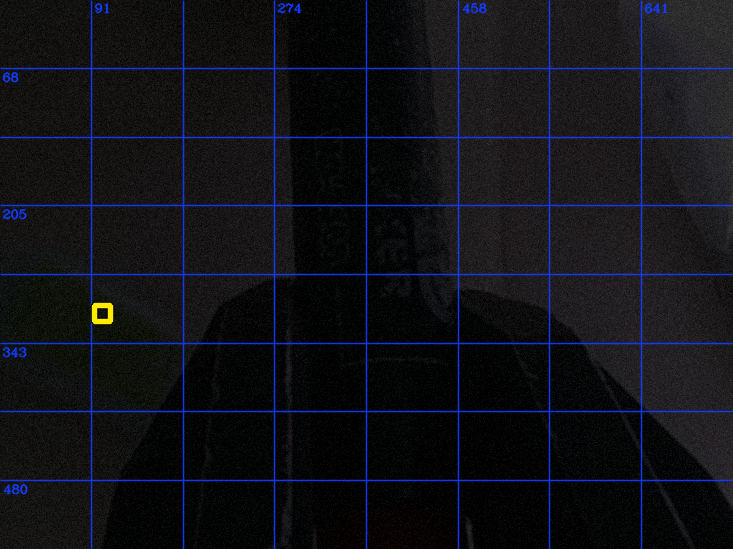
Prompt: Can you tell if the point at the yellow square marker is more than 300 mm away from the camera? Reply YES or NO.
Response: NO

